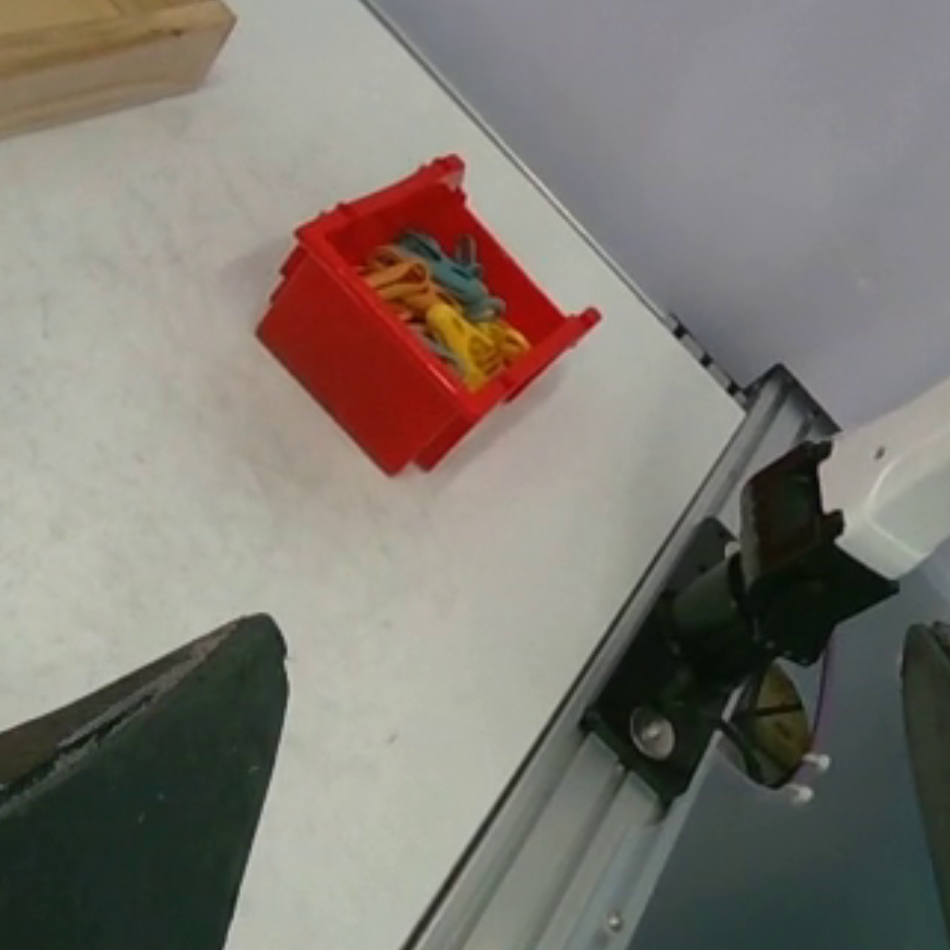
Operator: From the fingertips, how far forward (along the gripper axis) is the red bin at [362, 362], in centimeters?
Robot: about 32.2 centimeters
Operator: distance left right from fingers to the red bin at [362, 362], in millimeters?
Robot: 130 millimeters left
